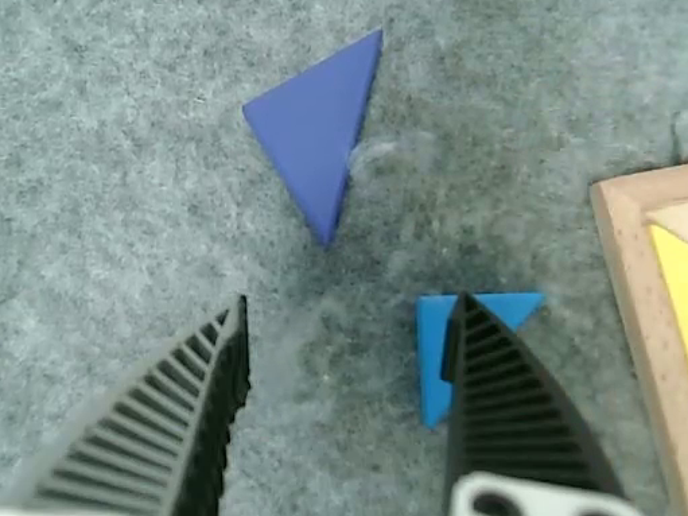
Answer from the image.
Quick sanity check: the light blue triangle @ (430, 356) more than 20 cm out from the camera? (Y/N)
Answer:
N
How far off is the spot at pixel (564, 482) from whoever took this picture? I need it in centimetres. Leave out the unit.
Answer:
8.1
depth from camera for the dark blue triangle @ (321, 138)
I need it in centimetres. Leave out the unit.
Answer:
17.2
